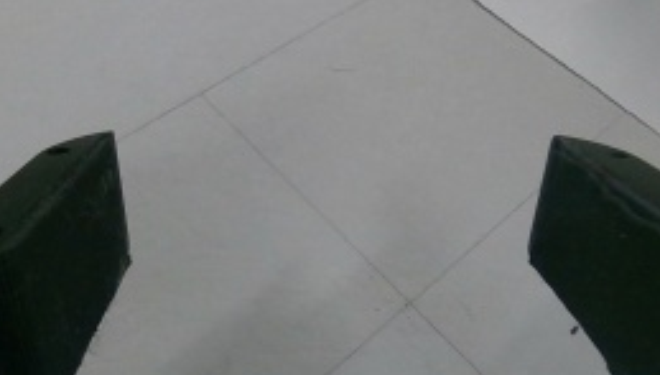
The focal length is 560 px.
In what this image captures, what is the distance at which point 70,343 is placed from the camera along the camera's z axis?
0.08 m

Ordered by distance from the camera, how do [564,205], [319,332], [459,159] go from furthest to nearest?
[459,159]
[319,332]
[564,205]

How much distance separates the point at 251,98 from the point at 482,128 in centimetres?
7.3

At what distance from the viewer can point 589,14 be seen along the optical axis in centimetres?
21.0

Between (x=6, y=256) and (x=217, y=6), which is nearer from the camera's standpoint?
(x=6, y=256)

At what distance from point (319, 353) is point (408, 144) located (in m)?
0.07

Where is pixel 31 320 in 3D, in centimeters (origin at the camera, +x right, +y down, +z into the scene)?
(-3.8, 1.7, 6.6)

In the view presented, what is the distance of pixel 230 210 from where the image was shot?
15.2cm

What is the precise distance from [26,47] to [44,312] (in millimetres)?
143

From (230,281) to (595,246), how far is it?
8.9cm

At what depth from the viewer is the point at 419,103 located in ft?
0.59

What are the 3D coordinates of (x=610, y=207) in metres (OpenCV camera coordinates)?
(0.036, 0.003, 0.074)

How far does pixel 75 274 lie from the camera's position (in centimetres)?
7.9

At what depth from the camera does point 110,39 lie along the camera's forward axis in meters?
0.18

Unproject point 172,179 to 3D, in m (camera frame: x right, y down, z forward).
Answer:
(-0.045, -0.002, 0.156)

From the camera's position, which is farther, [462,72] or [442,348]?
[462,72]

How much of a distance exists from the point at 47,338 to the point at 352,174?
105 millimetres

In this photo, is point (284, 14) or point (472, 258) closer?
point (472, 258)

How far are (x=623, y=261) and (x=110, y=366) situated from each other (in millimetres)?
108

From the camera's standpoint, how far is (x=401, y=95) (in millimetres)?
181

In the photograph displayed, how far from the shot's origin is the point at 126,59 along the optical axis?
0.18 metres

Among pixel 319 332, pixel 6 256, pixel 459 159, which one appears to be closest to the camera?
pixel 6 256

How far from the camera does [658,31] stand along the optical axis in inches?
8.14
